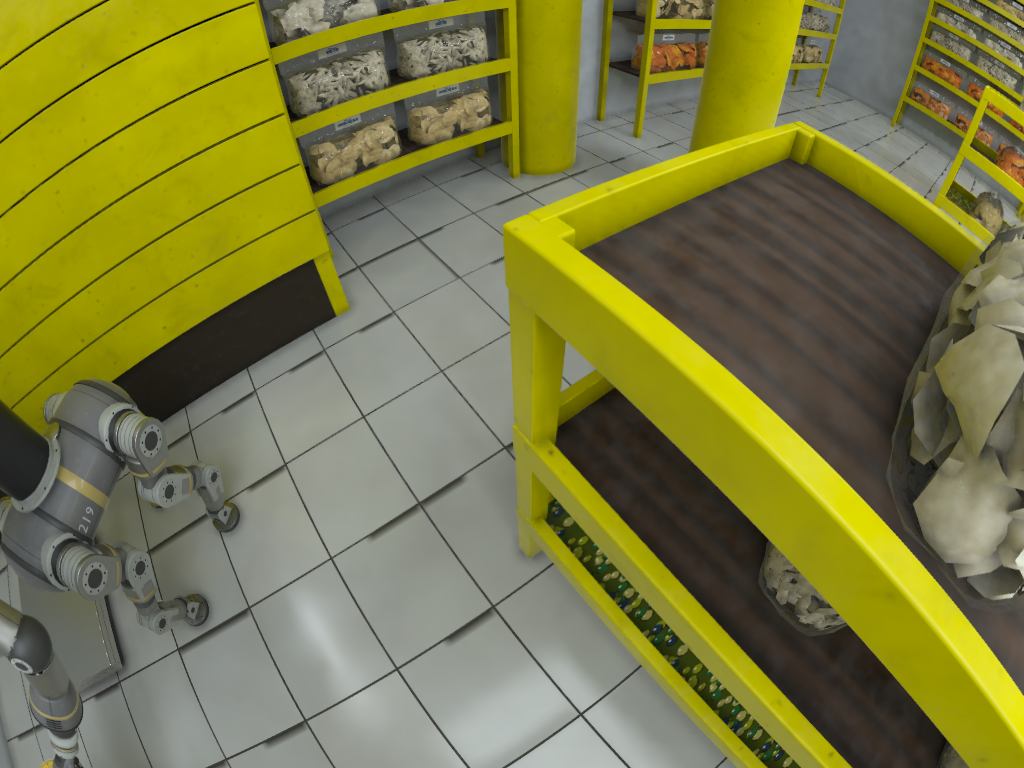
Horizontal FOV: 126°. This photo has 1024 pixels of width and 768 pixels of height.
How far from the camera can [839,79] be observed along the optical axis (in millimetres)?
3788

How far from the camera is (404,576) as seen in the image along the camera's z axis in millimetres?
1106

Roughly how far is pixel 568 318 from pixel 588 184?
2.045 m

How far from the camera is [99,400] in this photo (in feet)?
2.521

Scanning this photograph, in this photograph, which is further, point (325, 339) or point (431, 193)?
point (431, 193)

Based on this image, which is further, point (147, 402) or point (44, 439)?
point (147, 402)

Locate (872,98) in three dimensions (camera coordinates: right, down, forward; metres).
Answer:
(4.225, -3.346, 3.578)

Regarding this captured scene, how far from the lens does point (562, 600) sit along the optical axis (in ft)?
3.490

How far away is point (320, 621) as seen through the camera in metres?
1.027

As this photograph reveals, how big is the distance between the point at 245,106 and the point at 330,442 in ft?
3.290

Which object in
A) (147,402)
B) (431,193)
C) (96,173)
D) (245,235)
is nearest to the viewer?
(96,173)

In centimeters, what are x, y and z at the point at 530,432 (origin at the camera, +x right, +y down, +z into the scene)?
(2.4, 6.3, 60.8)

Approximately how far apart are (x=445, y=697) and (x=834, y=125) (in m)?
4.814

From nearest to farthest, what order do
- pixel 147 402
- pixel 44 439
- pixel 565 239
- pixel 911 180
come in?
pixel 565 239
pixel 44 439
pixel 147 402
pixel 911 180

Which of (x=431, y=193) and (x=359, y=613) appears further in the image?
(x=431, y=193)

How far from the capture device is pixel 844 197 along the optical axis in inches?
21.08

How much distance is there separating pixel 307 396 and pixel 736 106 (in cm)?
195.9

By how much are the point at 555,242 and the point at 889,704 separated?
0.776 m

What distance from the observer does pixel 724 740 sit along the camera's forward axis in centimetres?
60.8

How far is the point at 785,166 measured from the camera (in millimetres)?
578

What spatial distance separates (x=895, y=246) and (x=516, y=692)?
114.5 cm

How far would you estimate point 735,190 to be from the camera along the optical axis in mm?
522

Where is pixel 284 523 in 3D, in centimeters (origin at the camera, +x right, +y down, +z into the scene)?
(-65.1, 39.9, 118.7)
